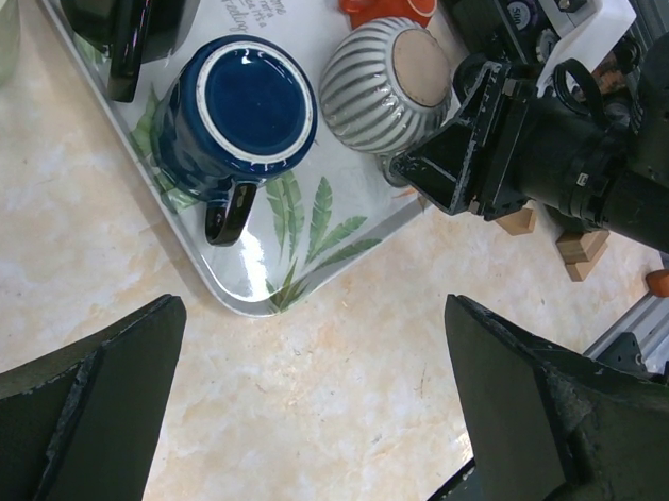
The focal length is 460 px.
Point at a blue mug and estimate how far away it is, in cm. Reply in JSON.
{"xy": [234, 122], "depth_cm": 25.3}
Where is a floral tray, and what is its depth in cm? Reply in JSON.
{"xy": [329, 210], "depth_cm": 37.9}
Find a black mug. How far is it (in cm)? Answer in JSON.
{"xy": [131, 23], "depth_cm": 24.4}
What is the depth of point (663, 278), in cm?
61.7
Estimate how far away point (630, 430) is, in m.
0.06
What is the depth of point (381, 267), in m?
0.41
